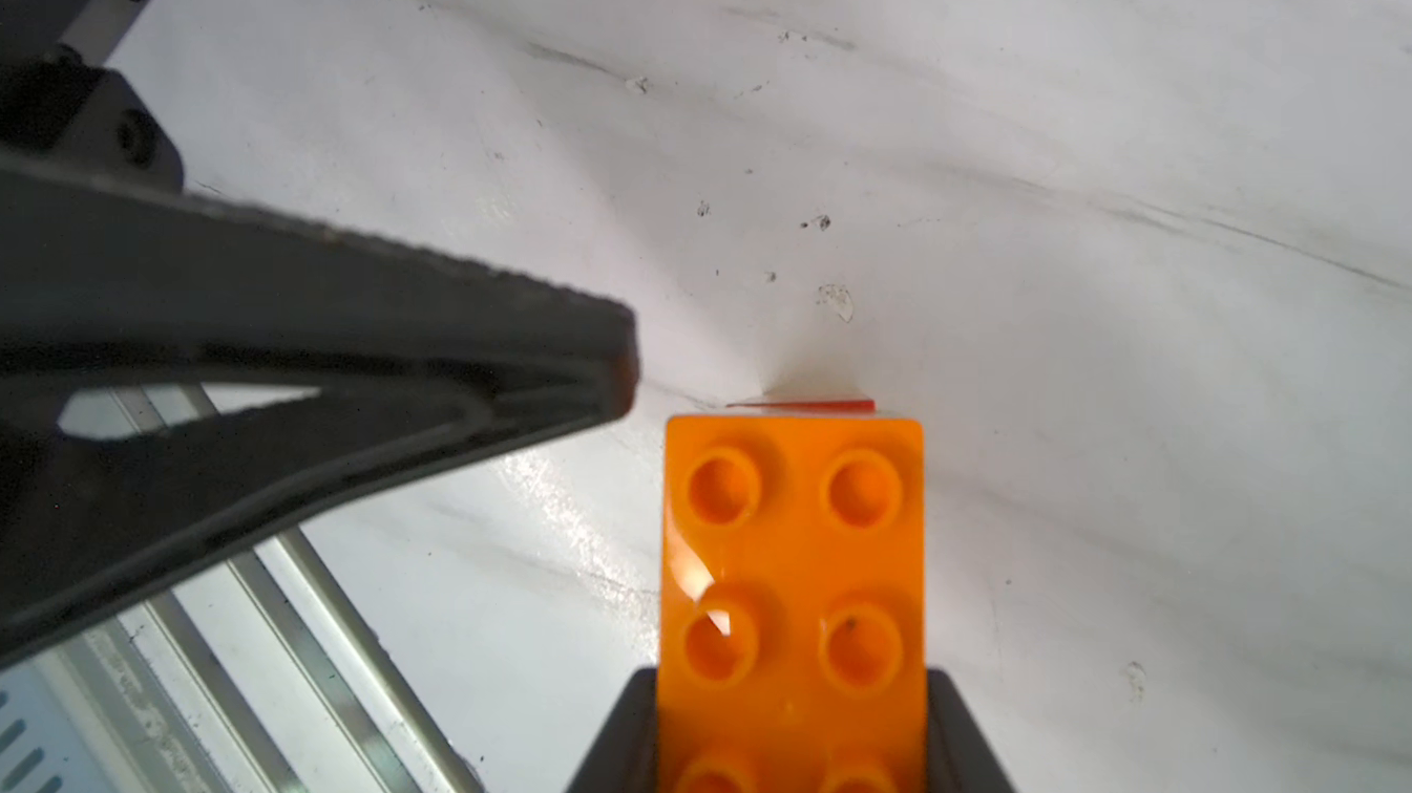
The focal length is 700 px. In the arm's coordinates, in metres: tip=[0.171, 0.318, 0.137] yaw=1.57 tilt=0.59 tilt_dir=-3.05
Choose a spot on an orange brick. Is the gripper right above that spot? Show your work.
Orange brick: at (789, 551)
Spot straight below the gripper: (791, 725)
Error right in the picture ≈ 0.001 m
Error up in the picture ≈ 0.024 m
Picture right, in the arm's axes = (cos(yaw), sin(yaw)) = (cos(1.57), sin(1.57)) = (0.001, 1.000)
Picture up, in the arm's axes = (-sin(yaw), cos(yaw)) = (-1.000, 0.001)
Move = error right × picture right + error up × picture up = 0.001 × (0.001, 1.000) + 0.024 × (-1.000, 0.001) = (-0.024, 0.001) m
Goal = tip + move = (0.171, 0.318) + (-0.024, 0.001) = (0.147, 0.319) m
Length of the move = √((-0.024)² + 0.001²) = 0.024 m
Lined up (within 0.02 m)? 0.024 ≥ 0.02, so no
